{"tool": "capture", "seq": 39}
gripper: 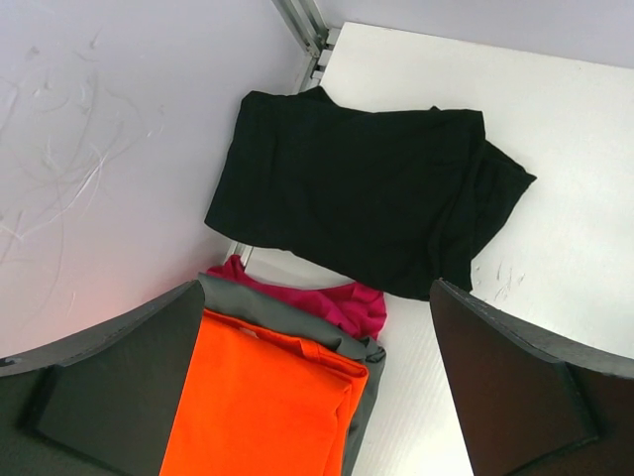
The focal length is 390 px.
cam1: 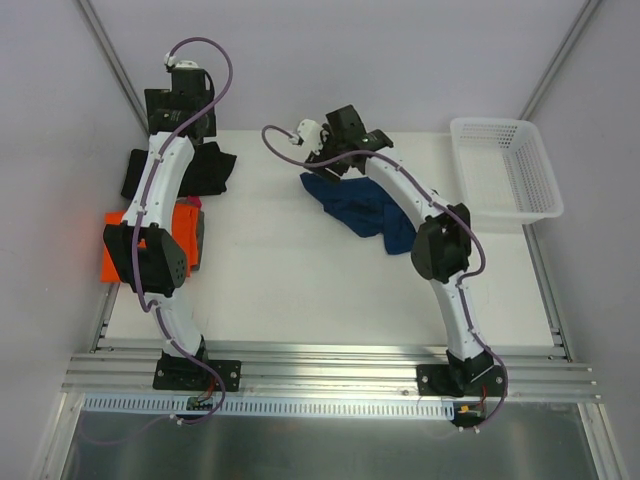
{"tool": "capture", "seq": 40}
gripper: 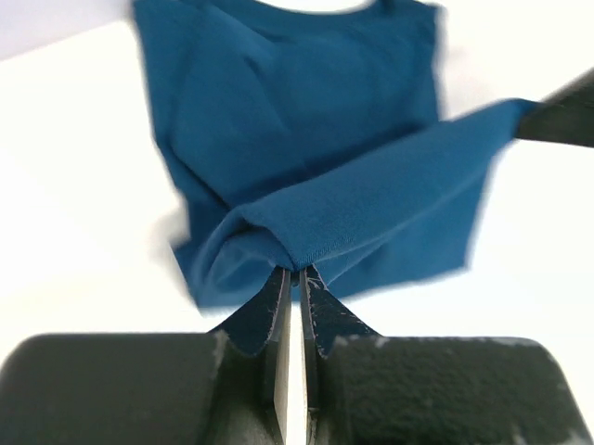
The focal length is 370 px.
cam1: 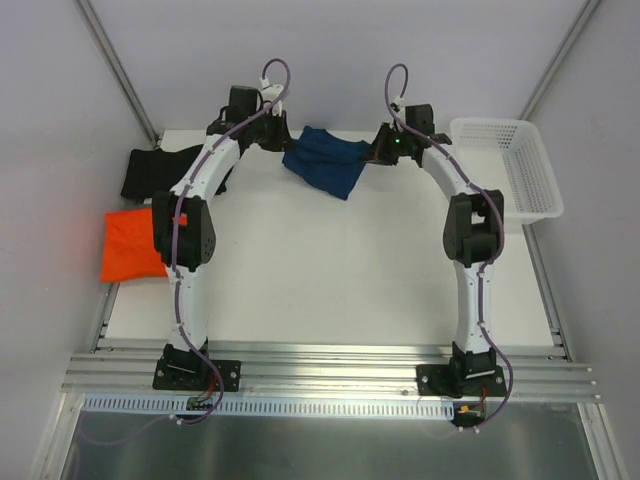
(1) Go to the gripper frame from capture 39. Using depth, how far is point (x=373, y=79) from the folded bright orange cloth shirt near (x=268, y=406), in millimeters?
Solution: The Euclidean distance from point (x=373, y=79) to the folded bright orange cloth shirt near (x=268, y=406) measures 369mm.
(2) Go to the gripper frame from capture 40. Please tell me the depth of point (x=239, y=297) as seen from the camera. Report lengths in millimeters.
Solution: Point (x=239, y=297) has a depth from the camera of 230mm.
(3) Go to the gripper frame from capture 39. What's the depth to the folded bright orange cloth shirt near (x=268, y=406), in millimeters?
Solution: The picture puts the folded bright orange cloth shirt near (x=268, y=406) at a depth of 358mm.
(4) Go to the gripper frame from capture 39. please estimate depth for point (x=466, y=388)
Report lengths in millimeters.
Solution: Point (x=466, y=388) sits 114mm from the camera.
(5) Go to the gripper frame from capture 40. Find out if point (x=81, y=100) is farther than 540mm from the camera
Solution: nope
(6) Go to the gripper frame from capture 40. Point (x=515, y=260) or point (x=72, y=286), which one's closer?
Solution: Of point (x=72, y=286) and point (x=515, y=260), the one in front from the camera's view is point (x=72, y=286).
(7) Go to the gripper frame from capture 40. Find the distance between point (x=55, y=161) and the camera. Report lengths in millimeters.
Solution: The camera sees point (x=55, y=161) at a depth of 232mm.
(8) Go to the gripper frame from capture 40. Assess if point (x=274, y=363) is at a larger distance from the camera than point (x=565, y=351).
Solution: nope
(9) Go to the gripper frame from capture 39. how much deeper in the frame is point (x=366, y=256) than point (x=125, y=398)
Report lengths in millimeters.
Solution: Taking point (x=125, y=398) as the reference, point (x=366, y=256) is farther away by 292mm.
